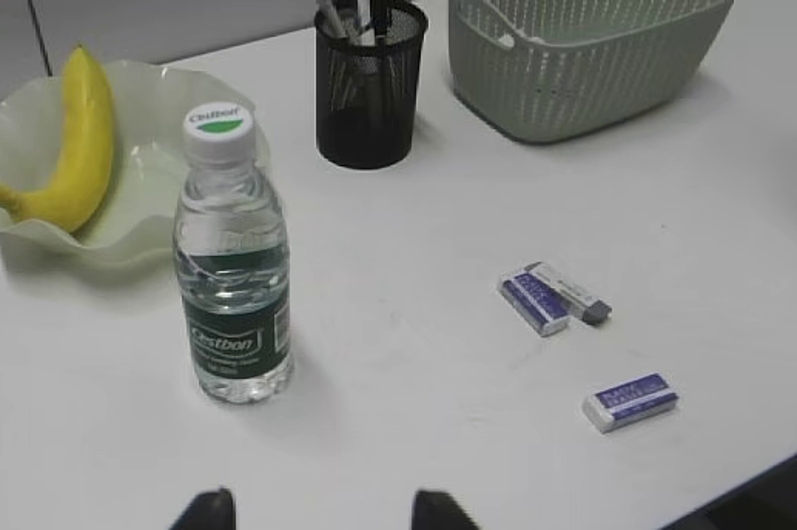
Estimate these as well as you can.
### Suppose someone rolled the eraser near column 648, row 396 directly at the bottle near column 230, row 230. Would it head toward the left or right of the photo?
Left

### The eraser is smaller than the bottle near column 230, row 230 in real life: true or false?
True

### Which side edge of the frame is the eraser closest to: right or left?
Right

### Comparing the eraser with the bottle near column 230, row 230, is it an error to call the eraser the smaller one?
No

